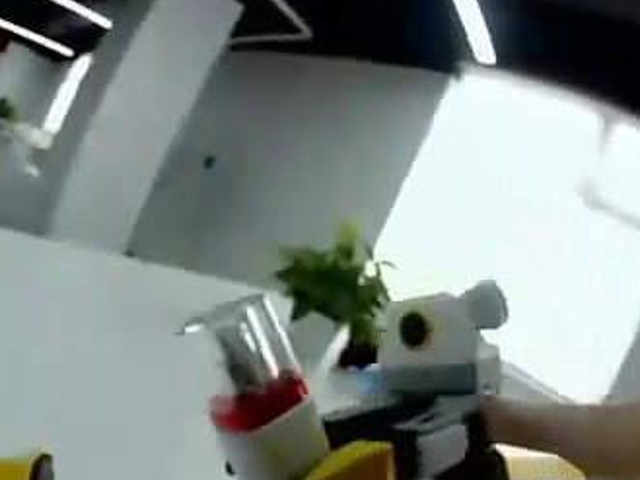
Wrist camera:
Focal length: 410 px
Q1. From the camera, how far is the spot at 604,232 in m? Return JSON.
A1. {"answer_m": 2.00}

Q2. Between the spot at 102,65 and the spot at 183,236, which is nearer the lens? Return JSON.
A2. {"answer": "spot at 102,65"}

Q3. How far do you reckon the spot at 510,214 is from the spot at 518,282 in m? Return JSON.
A3. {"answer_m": 0.40}

Q4. Order the spot at 518,282 and the spot at 34,201 by distance to the camera: which is closest? Return JSON.
A4. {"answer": "spot at 34,201"}

